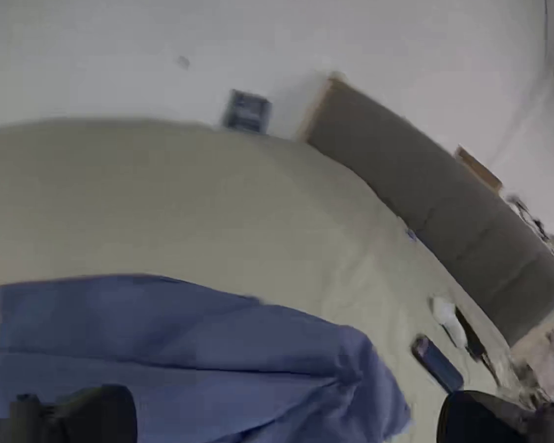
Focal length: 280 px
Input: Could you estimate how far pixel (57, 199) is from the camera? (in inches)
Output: 15.4 inches
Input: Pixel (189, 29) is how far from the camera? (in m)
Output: 0.717 metres
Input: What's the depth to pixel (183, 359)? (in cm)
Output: 25.7 centimetres
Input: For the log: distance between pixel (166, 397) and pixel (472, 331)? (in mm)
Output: 743 millimetres
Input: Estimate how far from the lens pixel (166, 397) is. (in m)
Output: 0.201 metres
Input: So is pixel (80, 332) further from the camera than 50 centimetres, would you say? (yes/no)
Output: No
